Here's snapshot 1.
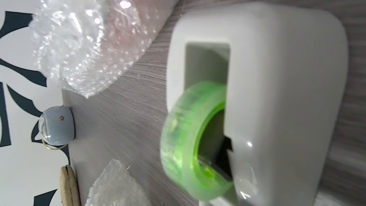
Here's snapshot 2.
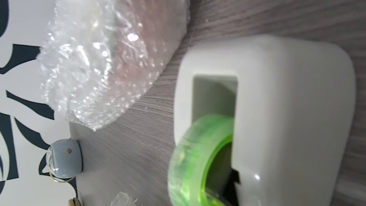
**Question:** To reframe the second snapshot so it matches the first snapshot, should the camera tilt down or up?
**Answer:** Down.

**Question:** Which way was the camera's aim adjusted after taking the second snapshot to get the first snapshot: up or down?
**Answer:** Down.

